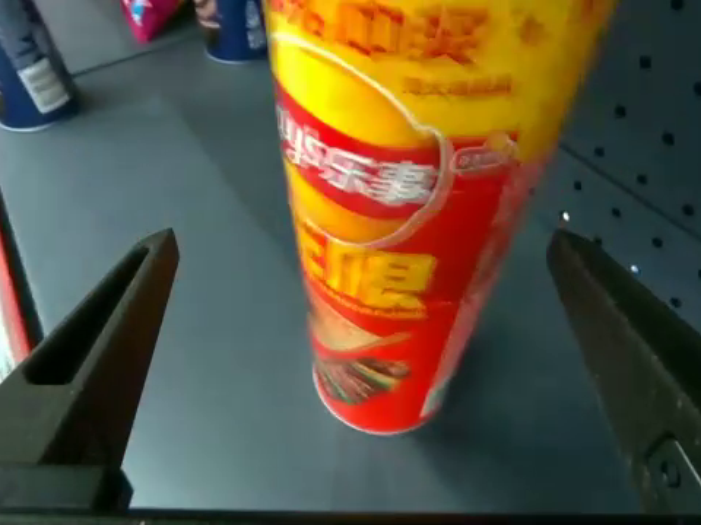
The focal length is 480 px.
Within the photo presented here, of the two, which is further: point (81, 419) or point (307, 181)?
point (307, 181)

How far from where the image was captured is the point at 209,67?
16.65 inches

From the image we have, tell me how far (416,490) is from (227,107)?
31.5 centimetres

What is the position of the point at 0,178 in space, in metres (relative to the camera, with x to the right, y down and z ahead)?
(-0.249, -0.060, 0.327)

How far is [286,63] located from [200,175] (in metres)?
0.262

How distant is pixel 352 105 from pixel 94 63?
0.436 metres

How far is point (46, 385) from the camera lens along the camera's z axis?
0.242 feet

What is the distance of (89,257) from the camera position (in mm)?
286

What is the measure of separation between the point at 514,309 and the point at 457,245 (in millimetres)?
172

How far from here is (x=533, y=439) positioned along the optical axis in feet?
0.746

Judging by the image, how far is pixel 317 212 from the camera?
0.387 feet

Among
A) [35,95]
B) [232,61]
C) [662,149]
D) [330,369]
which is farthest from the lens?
[232,61]

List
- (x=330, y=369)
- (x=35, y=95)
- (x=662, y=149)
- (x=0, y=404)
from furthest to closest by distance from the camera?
(x=35, y=95) > (x=662, y=149) > (x=330, y=369) > (x=0, y=404)

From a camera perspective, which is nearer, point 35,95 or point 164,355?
point 164,355

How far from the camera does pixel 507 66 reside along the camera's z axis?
80 millimetres

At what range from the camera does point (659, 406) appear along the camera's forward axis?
8.4 cm

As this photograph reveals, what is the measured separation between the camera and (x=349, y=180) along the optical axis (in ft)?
0.336

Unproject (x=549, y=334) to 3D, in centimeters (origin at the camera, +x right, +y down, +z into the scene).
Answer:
(10.7, 3.9, 26.2)

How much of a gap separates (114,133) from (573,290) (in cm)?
35.8

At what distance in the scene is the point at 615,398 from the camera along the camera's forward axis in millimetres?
99

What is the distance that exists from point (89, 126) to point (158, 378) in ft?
0.775

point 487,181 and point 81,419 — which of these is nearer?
point 81,419

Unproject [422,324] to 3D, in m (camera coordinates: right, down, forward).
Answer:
(0.022, 0.019, 0.145)
